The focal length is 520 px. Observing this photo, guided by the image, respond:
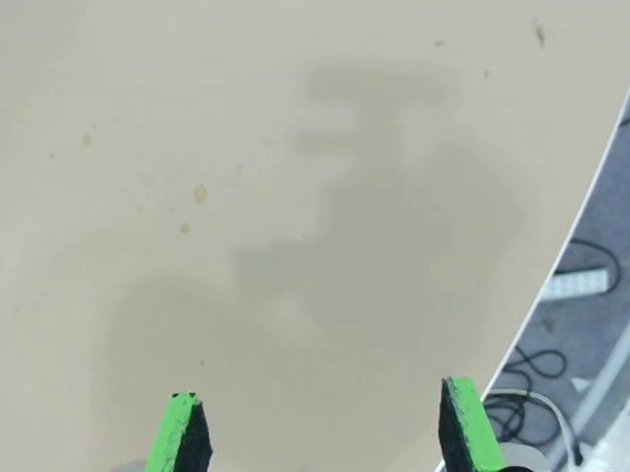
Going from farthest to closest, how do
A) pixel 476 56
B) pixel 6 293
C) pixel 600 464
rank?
pixel 600 464 → pixel 6 293 → pixel 476 56

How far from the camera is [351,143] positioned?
0.292m

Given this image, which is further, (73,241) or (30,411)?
(30,411)

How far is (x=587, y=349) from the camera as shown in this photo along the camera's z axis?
1279 mm

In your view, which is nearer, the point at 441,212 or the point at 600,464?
the point at 441,212

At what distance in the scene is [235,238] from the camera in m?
0.303

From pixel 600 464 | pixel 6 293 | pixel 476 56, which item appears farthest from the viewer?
pixel 600 464

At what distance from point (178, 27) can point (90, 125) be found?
7.7 cm

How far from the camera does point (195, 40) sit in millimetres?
277

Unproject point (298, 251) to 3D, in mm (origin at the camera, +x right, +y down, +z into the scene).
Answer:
(-10, 9, 306)

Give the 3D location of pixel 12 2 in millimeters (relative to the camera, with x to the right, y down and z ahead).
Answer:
(-188, -152, 265)

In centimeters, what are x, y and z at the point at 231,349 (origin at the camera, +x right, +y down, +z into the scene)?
(-5.3, 7.1, 32.0)

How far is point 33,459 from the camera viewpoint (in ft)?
1.116

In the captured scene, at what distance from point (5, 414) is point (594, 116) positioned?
465mm

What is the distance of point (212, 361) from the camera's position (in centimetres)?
32.2

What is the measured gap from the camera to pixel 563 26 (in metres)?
0.276

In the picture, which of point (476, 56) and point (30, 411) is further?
point (30, 411)

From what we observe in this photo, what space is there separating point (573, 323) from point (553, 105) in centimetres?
116.0

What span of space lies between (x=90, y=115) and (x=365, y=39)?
0.165m

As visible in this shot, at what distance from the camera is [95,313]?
0.313 meters

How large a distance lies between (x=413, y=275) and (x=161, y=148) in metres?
0.168

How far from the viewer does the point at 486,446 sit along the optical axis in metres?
0.101

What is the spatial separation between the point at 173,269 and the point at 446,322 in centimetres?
17.3
